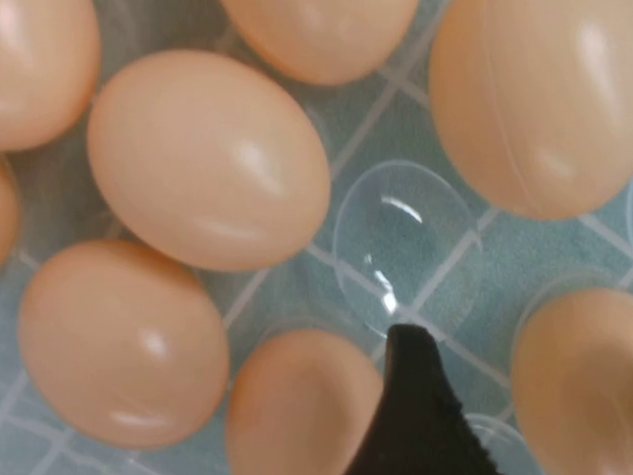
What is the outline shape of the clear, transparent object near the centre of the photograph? Round, slightly oval
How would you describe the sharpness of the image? The image is somewhat soft and slightly blurred.
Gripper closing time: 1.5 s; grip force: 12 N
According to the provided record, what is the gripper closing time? 1.5 s
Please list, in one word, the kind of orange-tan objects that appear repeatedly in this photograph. Eggs
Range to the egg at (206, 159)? 12.0 centimeters
